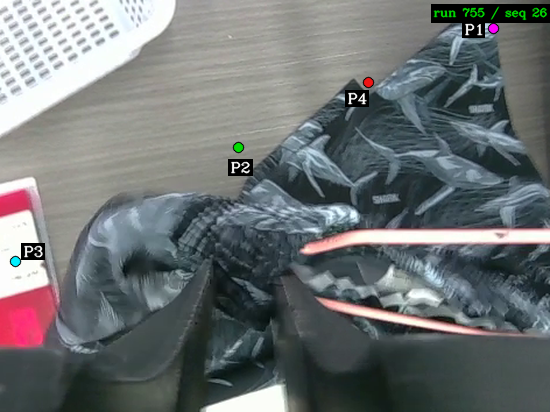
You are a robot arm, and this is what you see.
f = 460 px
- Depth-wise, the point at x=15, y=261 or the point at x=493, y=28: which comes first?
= point at x=15, y=261
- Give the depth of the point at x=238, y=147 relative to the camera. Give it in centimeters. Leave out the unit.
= 46.7
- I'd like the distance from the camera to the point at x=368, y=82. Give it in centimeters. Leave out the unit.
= 49.6
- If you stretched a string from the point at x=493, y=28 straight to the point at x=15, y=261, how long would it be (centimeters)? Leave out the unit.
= 55.6
